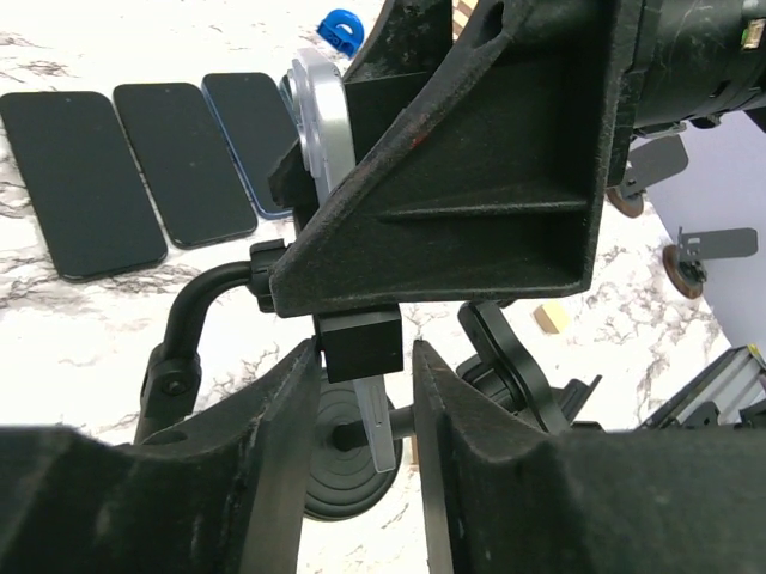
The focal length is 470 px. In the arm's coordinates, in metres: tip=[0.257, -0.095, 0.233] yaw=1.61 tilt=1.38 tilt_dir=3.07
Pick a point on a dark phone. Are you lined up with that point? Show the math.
Dark phone: pixel (245, 102)
Spot straight below the gripper: (366, 351)
Error right in the image ≈ -0.030 m
Error up in the image ≈ 0.298 m
Image right, in the arm's axes = (cos(yaw), sin(yaw)) = (cos(1.61), sin(1.61)) = (-0.039, 0.999)
Image up, in the arm's axes = (-sin(yaw), cos(yaw)) = (-0.999, -0.039)
Move = error right · image right + error up · image up = -0.030 · (-0.039, 0.999) + 0.298 · (-0.999, -0.039) = (-0.297, -0.042) m
Goal = tip + move = (0.257, -0.095) + (-0.297, -0.042) = (-0.040, -0.137) m
Length of the move = √((-0.297)² + (-0.042)²) = 0.300 m
Lined up (within 0.02 m)? 0.300 ≥ 0.02, so no
